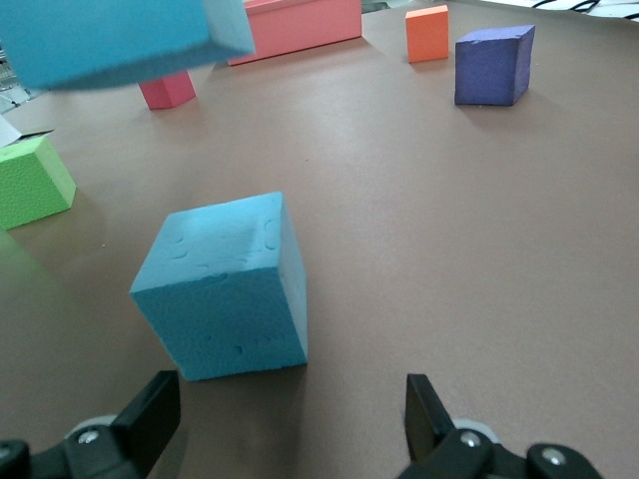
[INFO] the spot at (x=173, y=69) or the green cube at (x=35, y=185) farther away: The green cube at (x=35, y=185).
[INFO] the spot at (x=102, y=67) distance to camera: 0.101 m.
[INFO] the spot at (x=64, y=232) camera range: 0.346 m.
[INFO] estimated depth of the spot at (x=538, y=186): 0.264 m.
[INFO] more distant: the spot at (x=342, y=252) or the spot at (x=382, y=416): The spot at (x=342, y=252).
